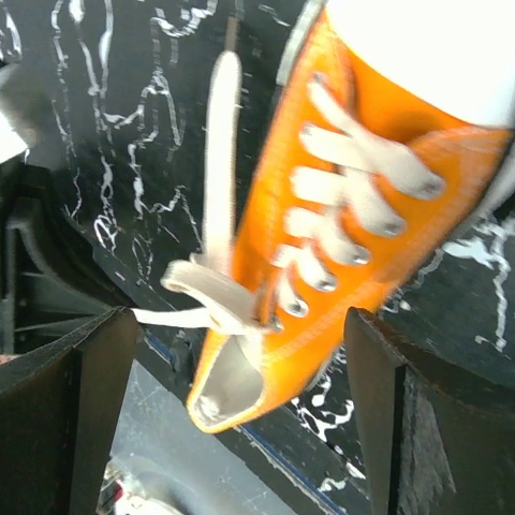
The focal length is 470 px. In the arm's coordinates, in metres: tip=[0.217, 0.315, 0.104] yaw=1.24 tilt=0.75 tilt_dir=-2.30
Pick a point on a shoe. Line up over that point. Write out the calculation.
Shoe: pixel (426, 77)
Going straight down, the gripper lands at: (296, 271)
Error right in the image: about 0.031 m
Error up in the image: about 0.070 m
Image right, in the arm's axes = (cos(yaw), sin(yaw)) = (cos(1.24), sin(1.24)) = (0.325, 0.946)
Image up, in the arm's axes = (-sin(yaw), cos(yaw)) = (-0.946, 0.325)
Move = error right * image right + error up * image up = 0.031 * (0.325, 0.946) + 0.070 * (-0.946, 0.325) = (-0.056, 0.052) m
New position = tip + move = (0.217, 0.315) + (-0.056, 0.052) = (0.161, 0.367) m
Distance to move = sqrt((-0.056)^2 + 0.052^2) = 0.076 m
Lined up already (within 0.02 m)? 0.076 >= 0.02, so no
